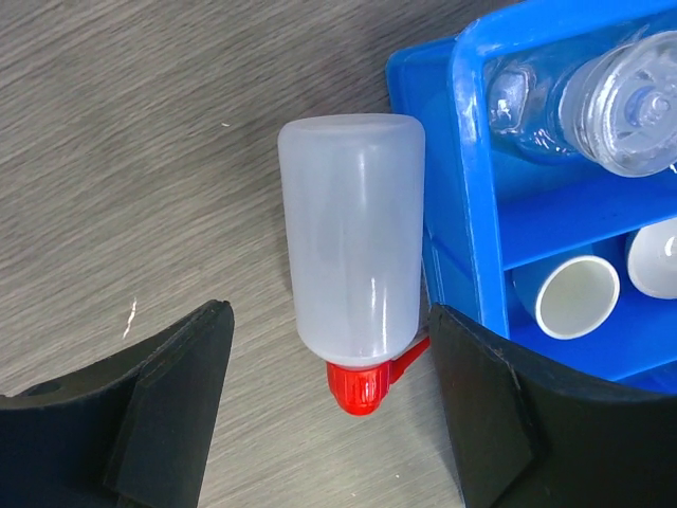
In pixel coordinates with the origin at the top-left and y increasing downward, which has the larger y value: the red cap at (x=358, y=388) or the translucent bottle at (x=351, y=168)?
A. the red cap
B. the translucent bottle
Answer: A
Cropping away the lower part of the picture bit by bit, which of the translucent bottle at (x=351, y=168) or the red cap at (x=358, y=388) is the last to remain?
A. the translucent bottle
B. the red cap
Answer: A
